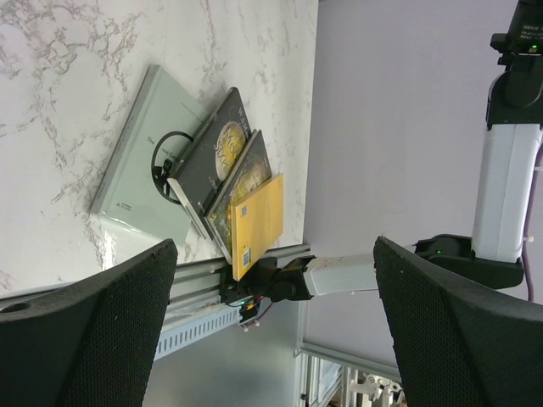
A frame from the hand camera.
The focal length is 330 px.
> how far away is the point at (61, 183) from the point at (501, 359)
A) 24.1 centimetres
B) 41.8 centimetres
B
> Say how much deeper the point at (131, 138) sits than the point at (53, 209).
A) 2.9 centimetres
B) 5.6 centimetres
B
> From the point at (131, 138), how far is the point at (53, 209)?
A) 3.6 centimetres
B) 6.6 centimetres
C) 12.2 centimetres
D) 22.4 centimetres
C
